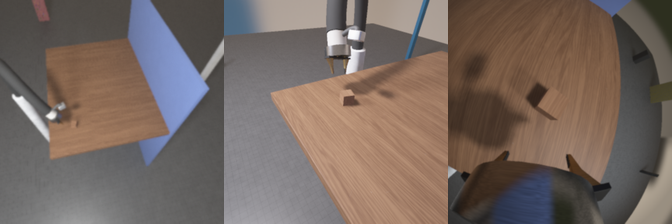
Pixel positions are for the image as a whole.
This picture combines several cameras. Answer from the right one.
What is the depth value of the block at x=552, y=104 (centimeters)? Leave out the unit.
13.6
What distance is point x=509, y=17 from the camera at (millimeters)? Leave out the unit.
149
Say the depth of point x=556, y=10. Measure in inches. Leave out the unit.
7.9
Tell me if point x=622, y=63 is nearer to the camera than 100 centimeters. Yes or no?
no
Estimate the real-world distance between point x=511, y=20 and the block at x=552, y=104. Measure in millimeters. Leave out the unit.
214
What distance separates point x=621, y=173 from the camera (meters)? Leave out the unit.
1.450
